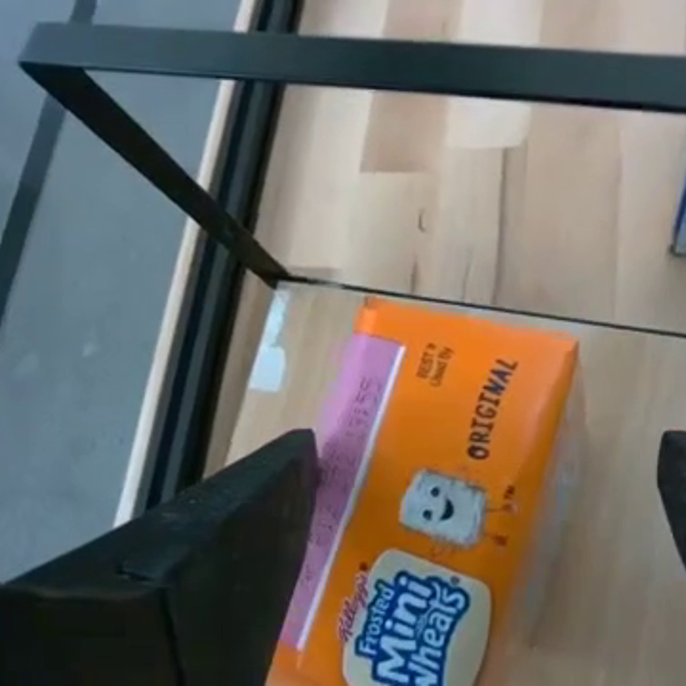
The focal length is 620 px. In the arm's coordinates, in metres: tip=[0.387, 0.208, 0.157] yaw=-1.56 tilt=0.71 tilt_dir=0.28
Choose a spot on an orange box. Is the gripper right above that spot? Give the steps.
Orange box: pixel (448, 515)
Going straight down, the gripper lands at: (499, 465)
Offset right in the picture ~ -0.010 m
Offset up in the picture ~ -0.009 m
Picture right, in the arm's axes = (cos(yaw), sin(yaw)) = (cos(-1.56), sin(-1.56)) = (0.011, -1.000)
Picture up, in the arm's axes = (-sin(yaw), cos(yaw)) = (1.000, 0.011)
Move = offset right * picture right + offset up * picture up = -0.010 * (0.011, -1.000) + (-0.009) * (1.000, 0.011) = (-0.009, 0.010) m
Goal = tip + move = (0.387, 0.208) + (-0.009, 0.010) = (0.378, 0.218) m
Length of the move = sqrt((-0.009)**2 + 0.010**2) = 0.013 m
Lined up (within 0.02 m)? 0.013 < 0.02, so yes
